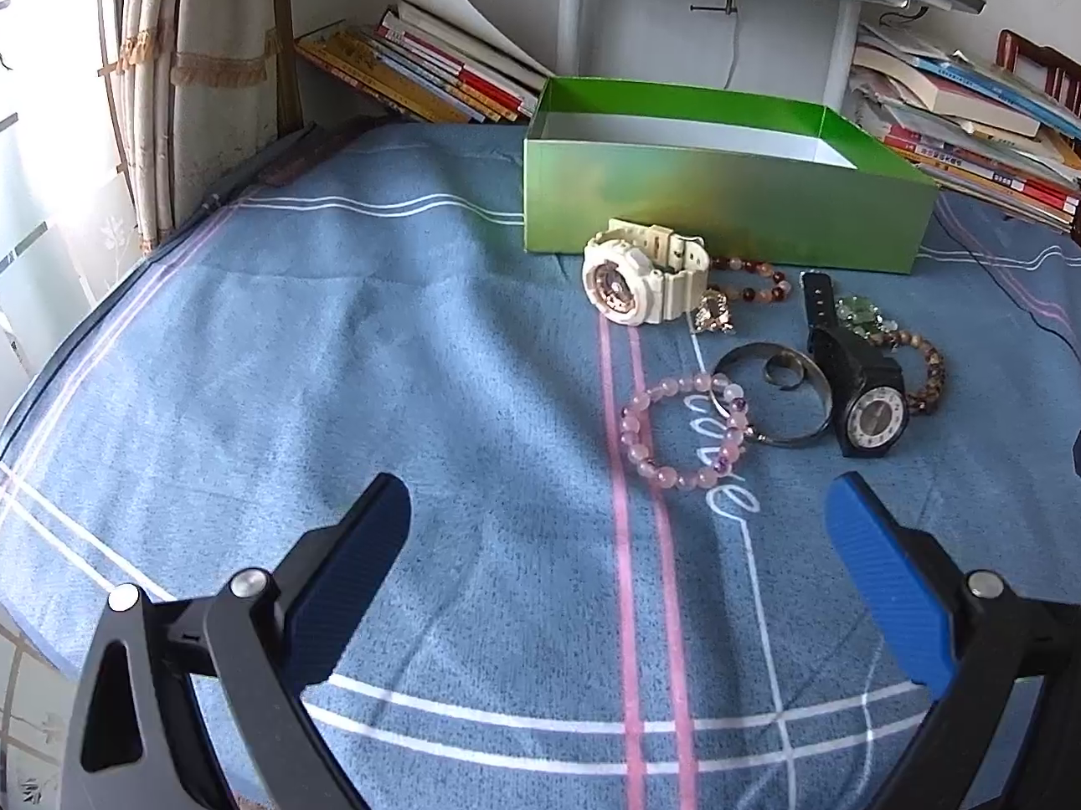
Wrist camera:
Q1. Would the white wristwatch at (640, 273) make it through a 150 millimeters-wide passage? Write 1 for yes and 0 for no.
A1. 1

